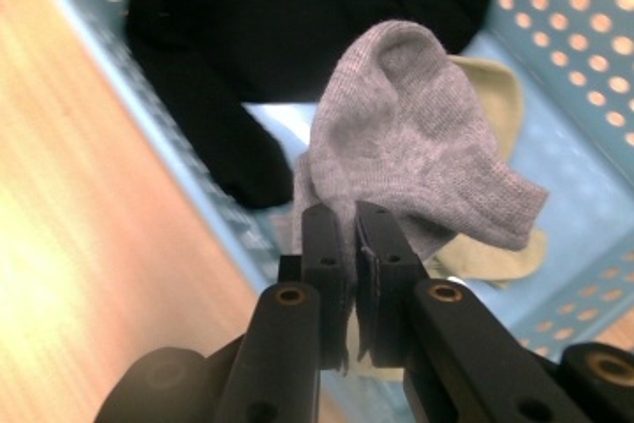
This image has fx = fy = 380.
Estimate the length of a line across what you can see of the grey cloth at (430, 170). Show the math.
True size ≈ 7.6 cm
Endpoints: (314, 120), (535, 216)
Apparent size = sqrt((535 - 314)^2 + (216 - 120)^2) = 241 px
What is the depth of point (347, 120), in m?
0.128
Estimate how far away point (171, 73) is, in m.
0.215
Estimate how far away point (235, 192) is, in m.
0.194
